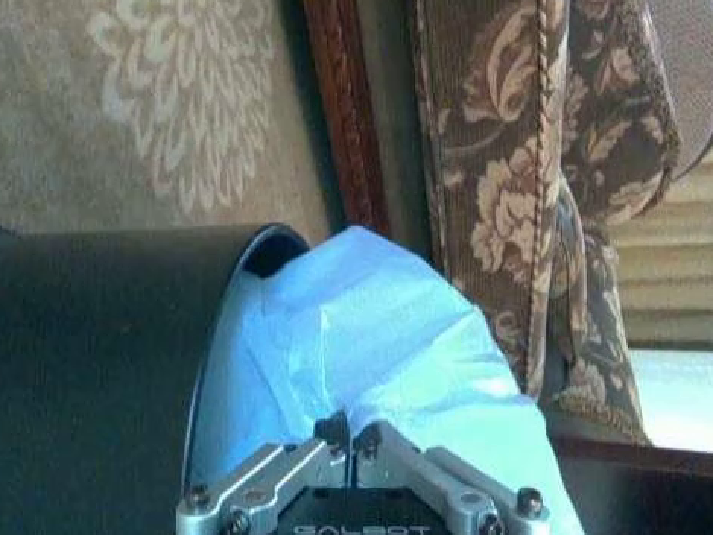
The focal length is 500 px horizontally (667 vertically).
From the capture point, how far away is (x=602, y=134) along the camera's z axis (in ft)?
4.85

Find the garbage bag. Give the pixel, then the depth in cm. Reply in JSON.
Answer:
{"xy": [364, 326], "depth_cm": 22.4}

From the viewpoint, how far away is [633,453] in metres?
0.69

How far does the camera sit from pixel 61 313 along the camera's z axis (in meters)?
0.25

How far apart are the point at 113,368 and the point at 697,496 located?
2.295 feet

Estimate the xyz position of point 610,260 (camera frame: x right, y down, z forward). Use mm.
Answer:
(831, -17, 1683)

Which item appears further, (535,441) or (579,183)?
(579,183)

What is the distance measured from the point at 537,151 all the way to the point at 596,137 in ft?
2.67

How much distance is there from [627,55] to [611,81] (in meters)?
0.06

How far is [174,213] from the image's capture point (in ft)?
1.95

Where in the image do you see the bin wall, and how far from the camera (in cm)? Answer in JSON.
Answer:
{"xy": [11, 417], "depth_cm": 23.5}

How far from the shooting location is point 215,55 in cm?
67.8

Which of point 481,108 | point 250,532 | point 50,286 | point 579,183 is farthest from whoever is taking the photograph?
point 579,183

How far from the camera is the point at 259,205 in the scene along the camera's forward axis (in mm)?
799

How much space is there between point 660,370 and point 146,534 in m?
3.02

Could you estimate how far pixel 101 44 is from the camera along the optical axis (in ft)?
1.59

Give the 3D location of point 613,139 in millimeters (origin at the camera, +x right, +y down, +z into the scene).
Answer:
(746, -281, 1493)

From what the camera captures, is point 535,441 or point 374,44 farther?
point 374,44

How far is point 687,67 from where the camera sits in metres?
1.65
